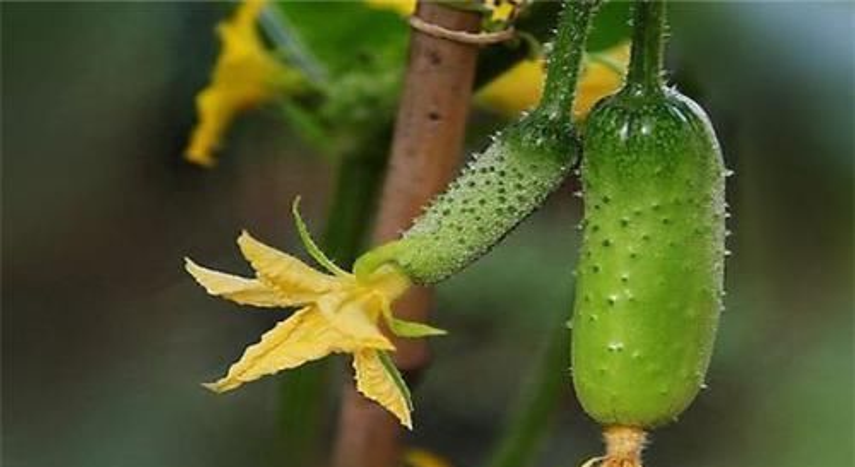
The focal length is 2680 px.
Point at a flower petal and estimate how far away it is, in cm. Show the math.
Position in the image: (286, 348)
Endpoints: (206, 385), (334, 327)
Size in pixels = √((334 - 206)² + (385 - 327)²) = 141 px
Actual size ≈ 3.2 cm
Distance from the camera = focal length × actual size / size in pixels = 2680 × 3.2 / 141 = 60.8 cm
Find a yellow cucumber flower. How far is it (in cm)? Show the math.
Position in the image: (317, 317)
Endpoints: (187, 262), (436, 334)
Size in pixels = √((436 - 187)² + (334 - 262)²) = 259 px
Actual size ≈ 6.0 cm
Distance from the camera = focal length × actual size / size in pixels = 2680 × 6.0 / 259 = 62.1 cm
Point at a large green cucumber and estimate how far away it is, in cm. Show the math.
Position in the image: (648, 257)
Endpoints: (638, 425), (659, 89)
Size in pixels = √((659 - 638)² + (425 - 89)²) = 337 px
Actual size ≈ 7.7 cm
Distance from the camera = focal length × actual size / size in pixels = 2680 × 7.7 / 337 = 61.2 cm
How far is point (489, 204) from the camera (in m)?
0.620
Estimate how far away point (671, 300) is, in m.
0.612
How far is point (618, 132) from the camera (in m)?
0.620
